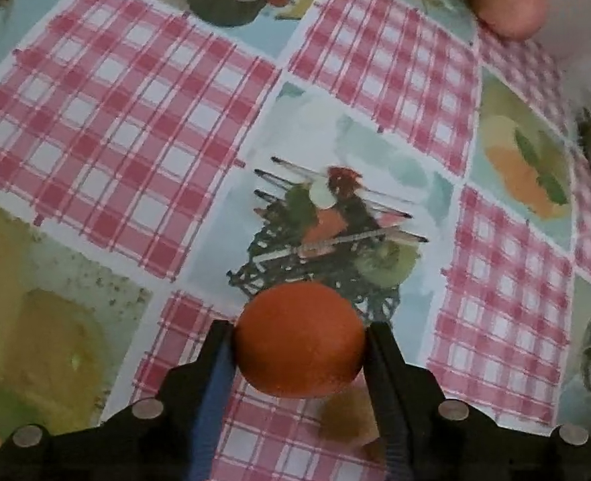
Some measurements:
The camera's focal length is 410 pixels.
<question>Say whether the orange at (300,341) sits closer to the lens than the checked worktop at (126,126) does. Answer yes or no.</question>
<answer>Yes</answer>
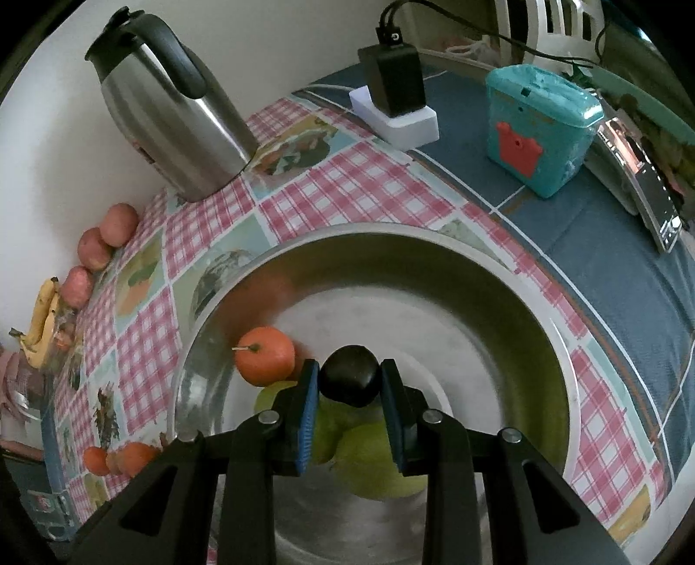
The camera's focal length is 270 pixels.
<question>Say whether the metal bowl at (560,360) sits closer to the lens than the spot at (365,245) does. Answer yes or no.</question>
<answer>Yes</answer>
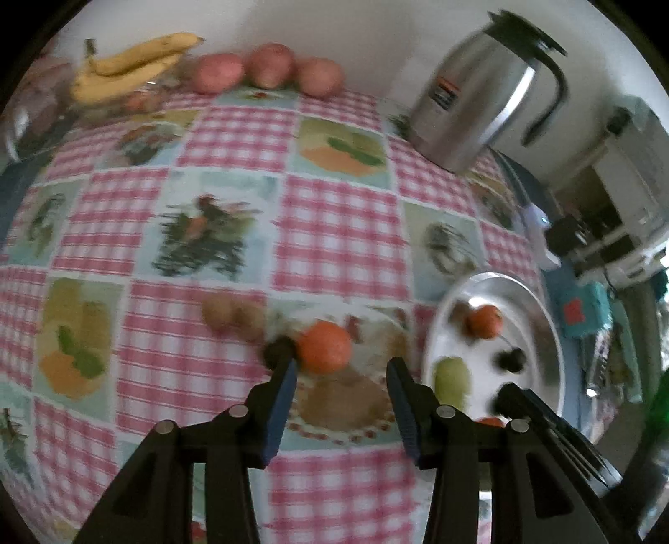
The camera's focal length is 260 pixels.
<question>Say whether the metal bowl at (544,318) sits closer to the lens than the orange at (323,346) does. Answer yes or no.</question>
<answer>No</answer>
